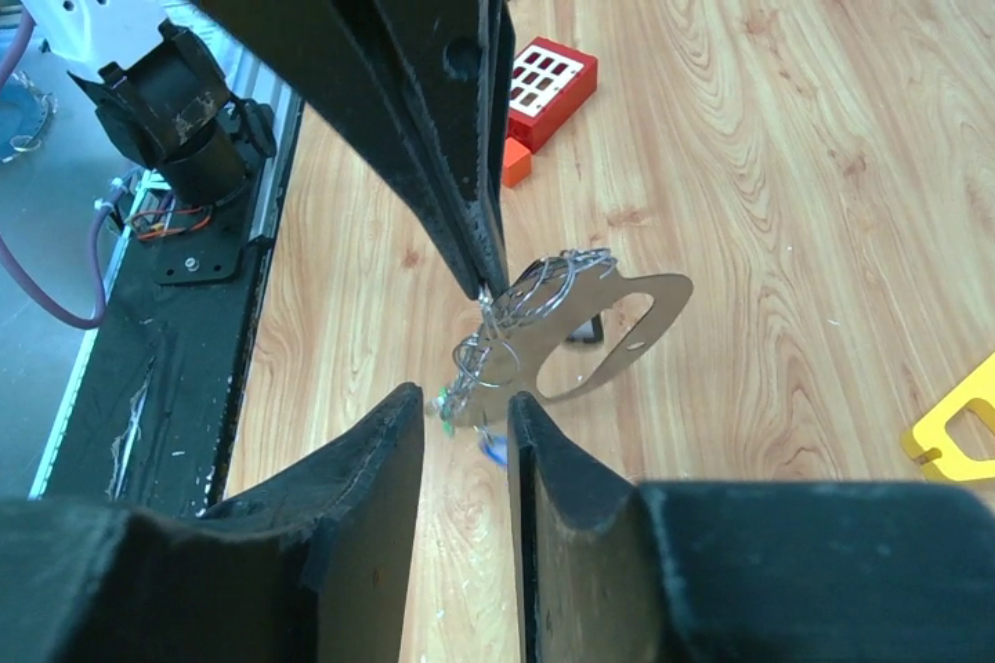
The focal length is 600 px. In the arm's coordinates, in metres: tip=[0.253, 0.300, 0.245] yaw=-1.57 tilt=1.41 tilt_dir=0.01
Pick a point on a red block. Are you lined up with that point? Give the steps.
Red block: at (556, 72)
Where the gripper would land if lowered straight down: (508, 558)
Offset right in the picture: about 0.050 m
Offset up in the picture: about 0.381 m
Picture right, in the arm's axes = (cos(yaw), sin(yaw)) = (cos(-1.57), sin(-1.57)) = (0.001, -1.000)
Picture up, in the arm's axes = (-sin(yaw), cos(yaw)) = (1.000, 0.001)
Move = offset right * picture right + offset up * picture up = 0.050 * (0.001, -1.000) + 0.381 * (1.000, 0.001) = (0.381, -0.050) m
New position = tip + move = (0.253, 0.300) + (0.381, -0.050) = (0.634, 0.250) m
Length of the move = sqrt(0.381^2 + (-0.050)^2) = 0.384 m
Lined up (within 0.02 m)? 0.384 >= 0.02, so no
